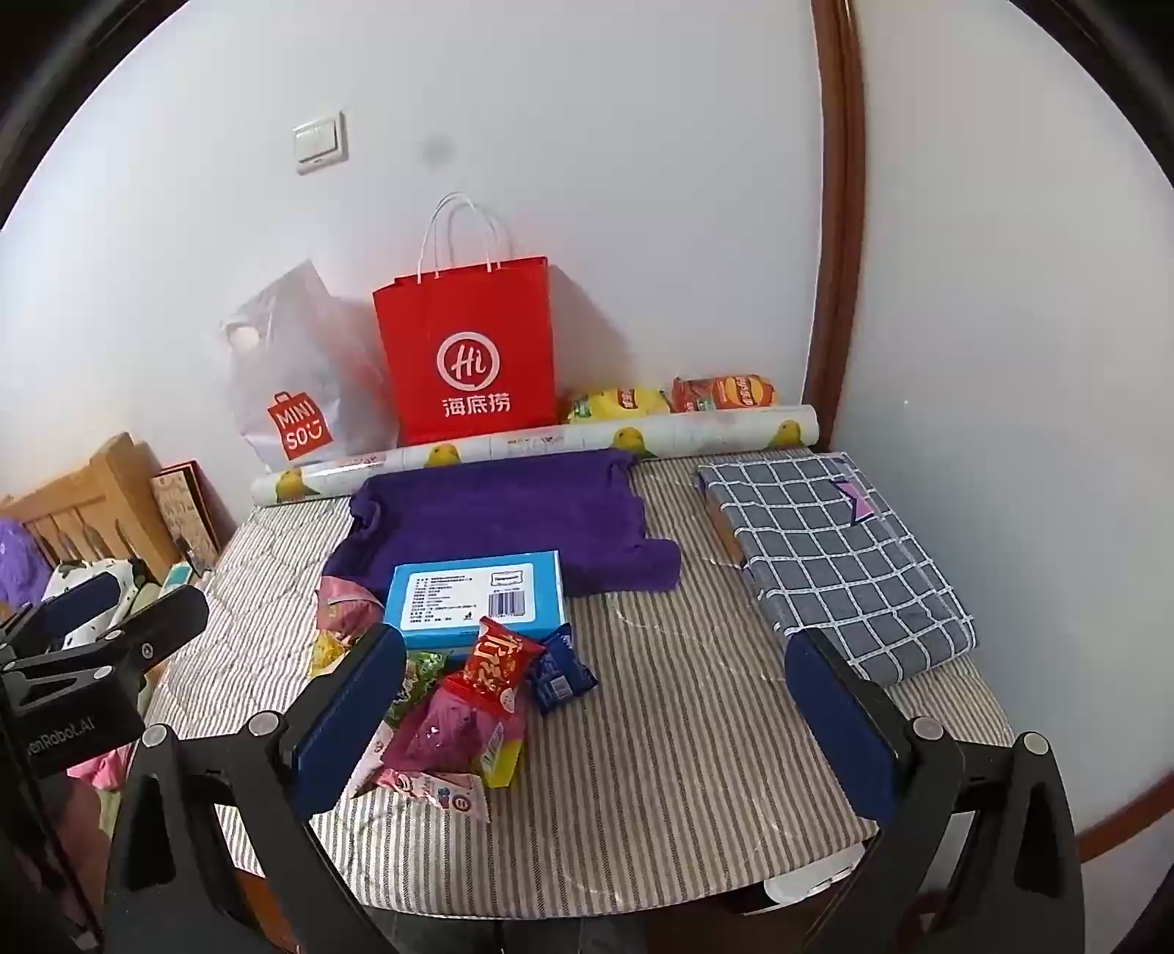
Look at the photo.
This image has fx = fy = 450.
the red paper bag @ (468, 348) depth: 21.6 inches
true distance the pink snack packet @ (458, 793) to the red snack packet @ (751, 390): 26.6 inches
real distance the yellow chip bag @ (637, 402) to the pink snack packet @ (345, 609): 19.9 inches
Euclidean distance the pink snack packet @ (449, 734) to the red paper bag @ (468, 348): 18.1 inches
